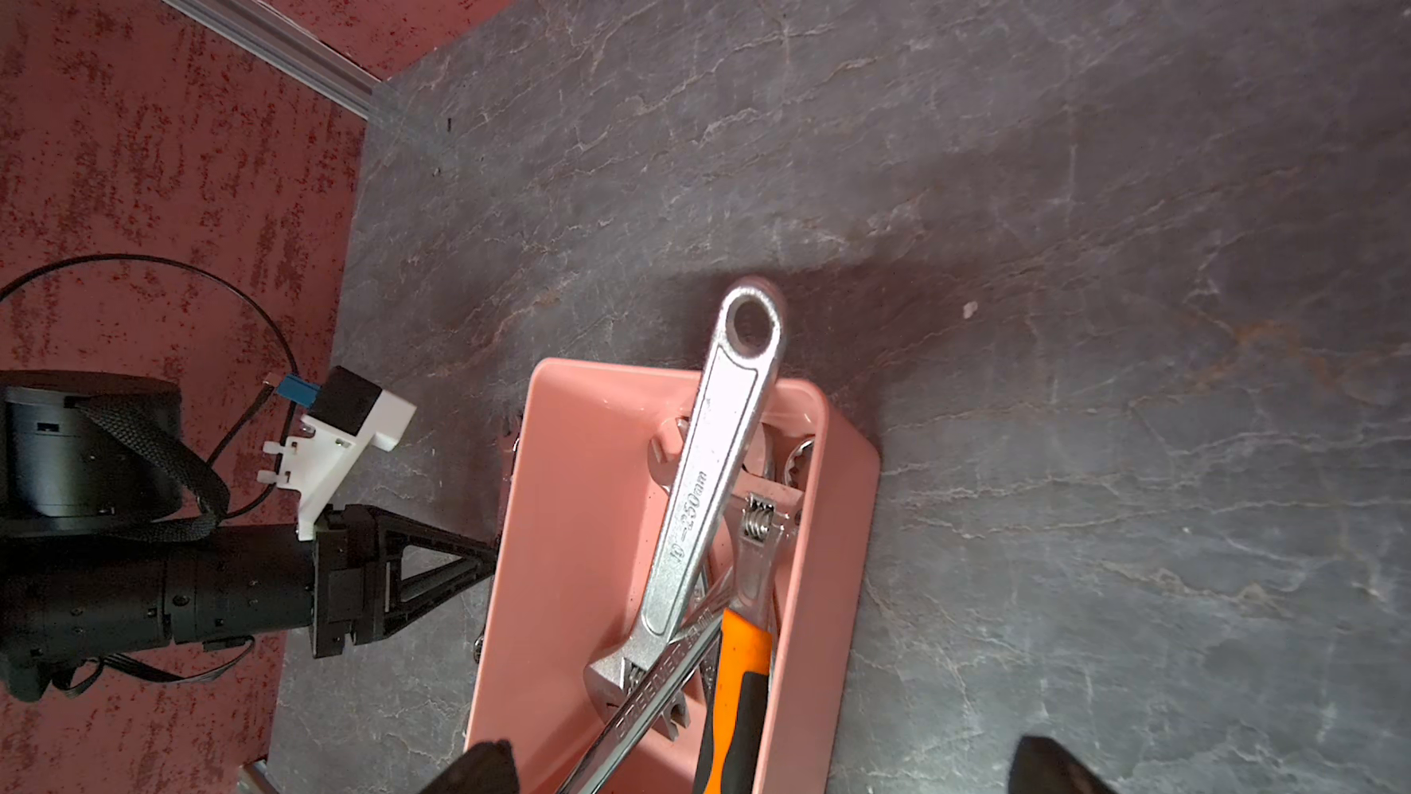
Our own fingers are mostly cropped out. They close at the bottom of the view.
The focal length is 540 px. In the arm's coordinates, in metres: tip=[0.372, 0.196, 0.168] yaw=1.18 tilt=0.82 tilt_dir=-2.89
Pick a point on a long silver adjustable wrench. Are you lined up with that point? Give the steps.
Long silver adjustable wrench: pixel (704, 513)
Going straight down, the gripper lands at: (958, 656)
Gap right in the image ≈ -0.079 m
Gap up in the image ≈ 0.053 m
Image right, in the arm's axes = (cos(yaw), sin(yaw)) = (cos(1.18), sin(1.18)) = (0.381, 0.925)
Image up, in the arm's axes = (-sin(yaw), cos(yaw)) = (-0.925, 0.381)
Move = gap right × image right + gap up × image up = -0.079 × (0.381, 0.925) + 0.053 × (-0.925, 0.381) = (-0.079, -0.053) m
Goal = tip + move = (0.372, 0.196) + (-0.079, -0.053) = (0.293, 0.143) m
Distance to move = √((-0.079)² + (-0.053)²) = 0.095 m
Lined up (within 0.02 m)? 0.095 ≥ 0.02, so no
